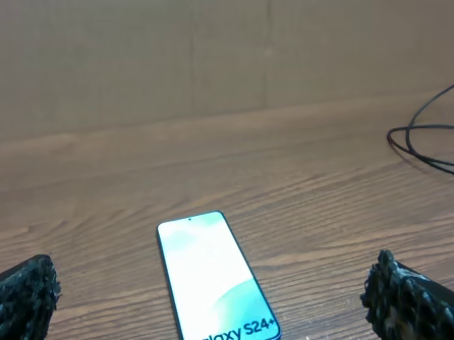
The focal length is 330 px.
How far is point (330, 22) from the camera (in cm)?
62.8
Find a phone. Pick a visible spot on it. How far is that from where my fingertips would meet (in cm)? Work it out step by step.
Where the fingertips would meet: at (215, 274), depth ≈ 9.5 cm
Phone: at (223, 310), depth ≈ 26.6 cm
Ahead = object depth - fingertip depth = 26.6 - 9.5 = 17.1 cm
Right of the fingertips ≈ 0.5 cm
Down from the fingertips ≈ 9.0 cm
Distance = √(ahead² + right² + down²) = √(17.1² + 0.5² + 9.0²) = 19.3 cm
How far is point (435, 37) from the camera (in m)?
0.713
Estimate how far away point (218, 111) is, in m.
0.641
